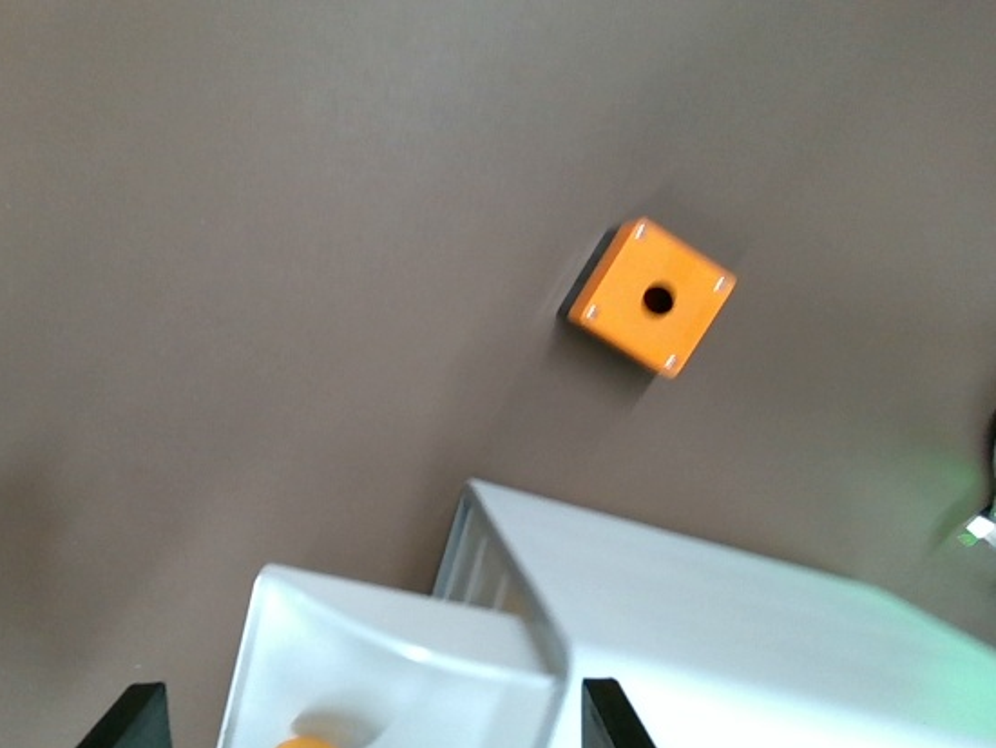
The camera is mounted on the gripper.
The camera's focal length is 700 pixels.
The orange box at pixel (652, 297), relative to the gripper: left side or right side?
=> Right
how far is the orange box off the gripper line vertically in the hand cam
Report lengths in m.
=> 0.116 meters up
If the hand keeps moving straight where it points, how far until the fingertips are level with the orange box, in m?
=> Around 0.301 meters
